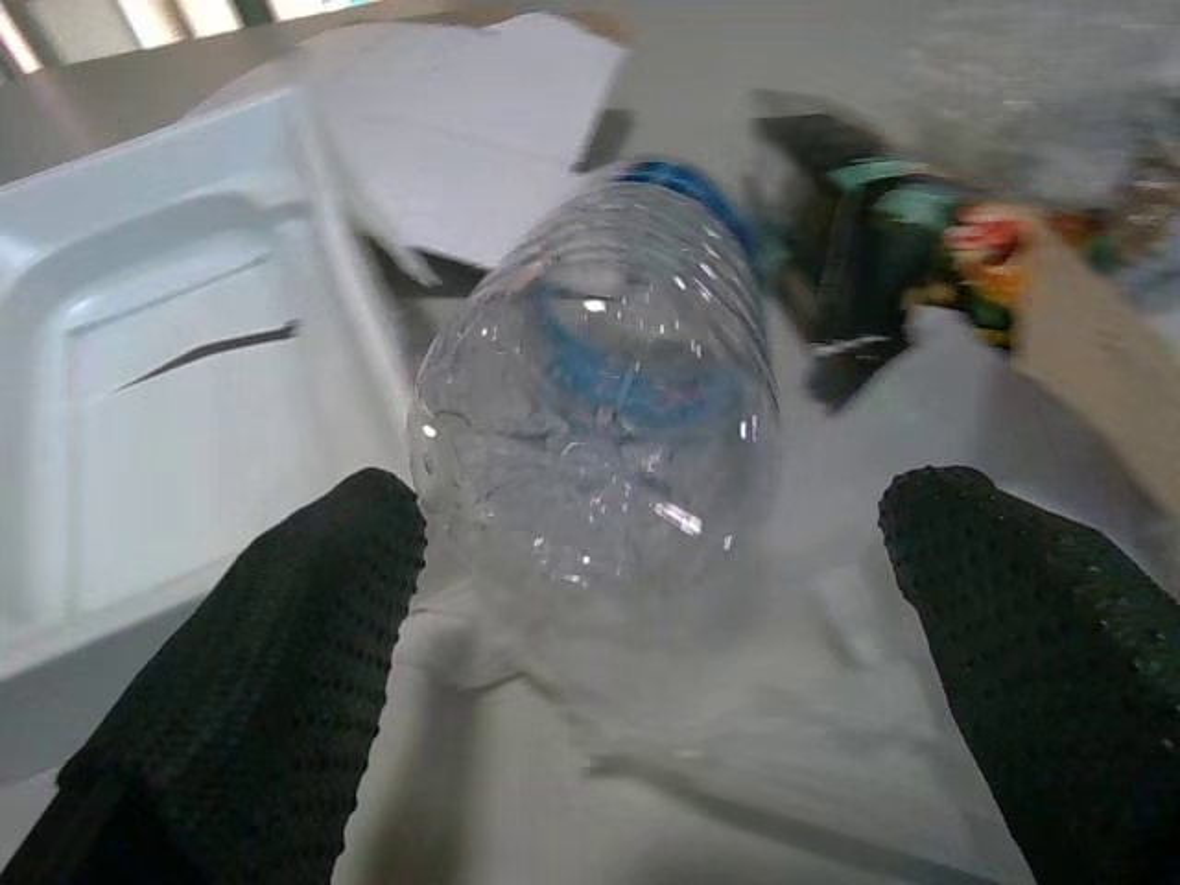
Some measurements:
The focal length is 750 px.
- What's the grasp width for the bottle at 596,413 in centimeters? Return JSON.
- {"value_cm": 5.8}
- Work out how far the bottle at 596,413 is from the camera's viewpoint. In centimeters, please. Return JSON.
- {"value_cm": 11.2}
